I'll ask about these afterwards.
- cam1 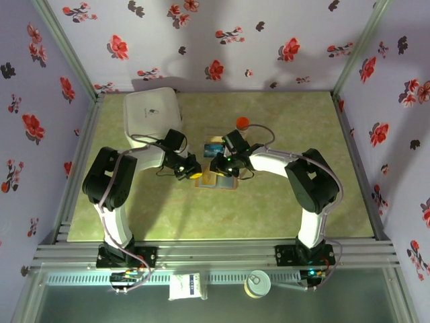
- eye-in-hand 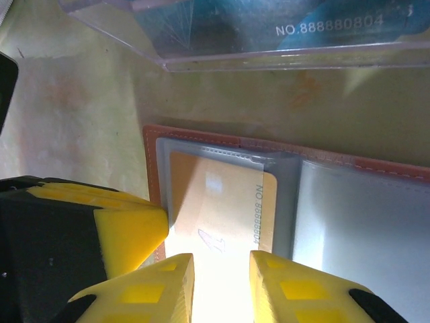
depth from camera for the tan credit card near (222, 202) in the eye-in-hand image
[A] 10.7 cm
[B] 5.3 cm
A

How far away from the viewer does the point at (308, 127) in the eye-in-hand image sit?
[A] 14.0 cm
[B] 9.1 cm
B

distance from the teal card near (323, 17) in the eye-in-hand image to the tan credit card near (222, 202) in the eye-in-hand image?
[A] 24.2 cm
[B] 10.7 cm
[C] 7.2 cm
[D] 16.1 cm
C

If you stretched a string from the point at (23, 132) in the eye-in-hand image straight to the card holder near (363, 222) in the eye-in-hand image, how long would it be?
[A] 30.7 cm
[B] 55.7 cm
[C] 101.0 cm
A

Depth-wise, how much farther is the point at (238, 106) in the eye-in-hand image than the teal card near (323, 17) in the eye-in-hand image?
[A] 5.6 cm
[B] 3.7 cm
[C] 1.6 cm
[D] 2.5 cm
B

